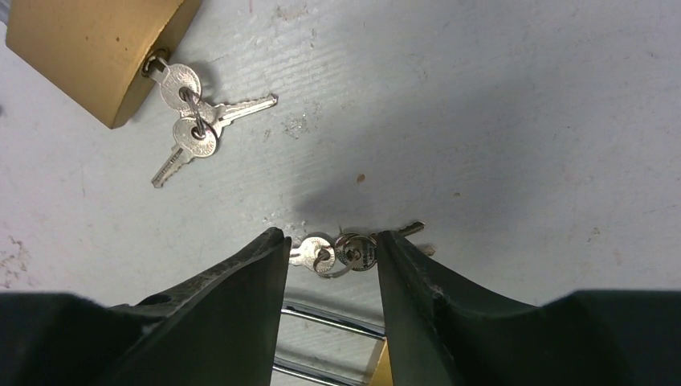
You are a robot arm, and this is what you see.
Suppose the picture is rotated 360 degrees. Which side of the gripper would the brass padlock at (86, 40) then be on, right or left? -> left
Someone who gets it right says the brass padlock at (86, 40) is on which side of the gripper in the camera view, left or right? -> left
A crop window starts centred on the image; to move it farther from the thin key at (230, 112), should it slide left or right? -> right
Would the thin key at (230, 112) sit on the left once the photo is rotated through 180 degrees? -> no
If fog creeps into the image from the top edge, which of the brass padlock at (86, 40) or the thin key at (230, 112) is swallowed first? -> the brass padlock
